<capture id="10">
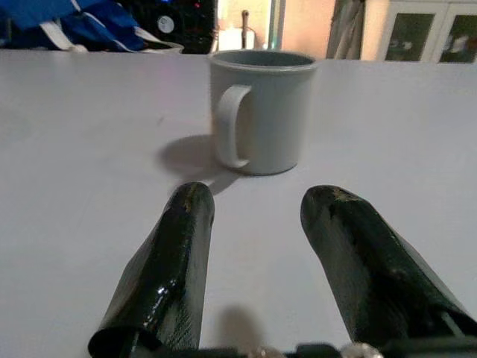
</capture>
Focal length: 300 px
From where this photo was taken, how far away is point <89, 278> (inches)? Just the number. 6.2
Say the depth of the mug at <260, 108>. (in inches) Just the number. 8.8
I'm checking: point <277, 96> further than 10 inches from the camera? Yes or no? no
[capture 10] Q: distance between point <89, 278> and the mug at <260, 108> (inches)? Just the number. 6.1
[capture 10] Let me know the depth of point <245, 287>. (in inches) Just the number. 6.1
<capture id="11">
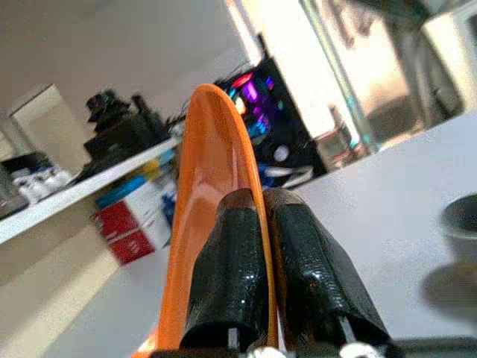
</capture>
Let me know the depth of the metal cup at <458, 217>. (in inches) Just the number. 12.1
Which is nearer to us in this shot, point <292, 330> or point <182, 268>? point <292, 330>
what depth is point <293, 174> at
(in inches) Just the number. 37.9
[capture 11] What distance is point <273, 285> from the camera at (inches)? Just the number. 2.7
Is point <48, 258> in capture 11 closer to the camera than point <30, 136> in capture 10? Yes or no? no
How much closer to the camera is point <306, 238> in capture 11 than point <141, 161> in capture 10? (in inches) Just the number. 7.7
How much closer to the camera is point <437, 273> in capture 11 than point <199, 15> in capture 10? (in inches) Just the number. 27.6
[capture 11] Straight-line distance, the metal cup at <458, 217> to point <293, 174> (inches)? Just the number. 25.9
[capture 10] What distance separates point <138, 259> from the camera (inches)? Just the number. 2.6
